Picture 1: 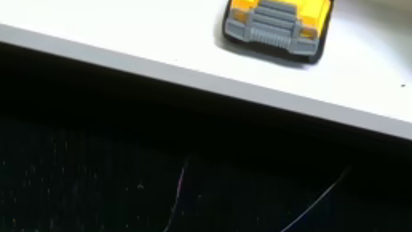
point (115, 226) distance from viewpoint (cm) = 32
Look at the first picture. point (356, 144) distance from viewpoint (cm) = 42
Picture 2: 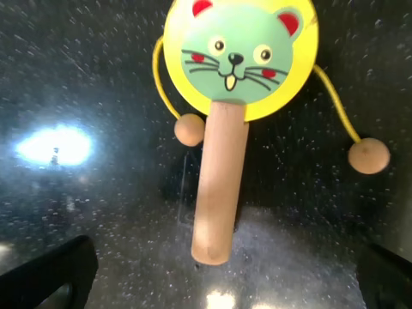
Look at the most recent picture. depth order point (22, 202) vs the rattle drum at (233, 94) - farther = point (22, 202)
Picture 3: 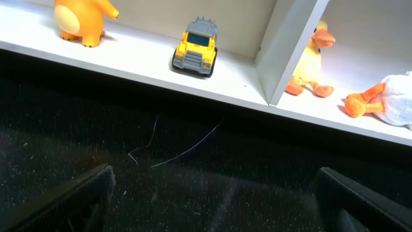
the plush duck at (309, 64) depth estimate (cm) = 34
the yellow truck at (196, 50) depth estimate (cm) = 29
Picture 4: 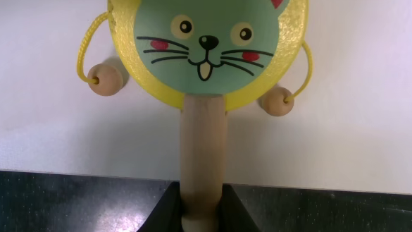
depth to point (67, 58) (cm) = 17
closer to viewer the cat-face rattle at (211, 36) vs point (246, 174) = cat-face rattle at (211, 36)
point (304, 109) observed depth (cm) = 19
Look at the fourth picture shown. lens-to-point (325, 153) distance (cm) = 20
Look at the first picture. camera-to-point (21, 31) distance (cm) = 31
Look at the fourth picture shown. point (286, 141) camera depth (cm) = 19
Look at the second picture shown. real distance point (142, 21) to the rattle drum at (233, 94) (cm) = 5
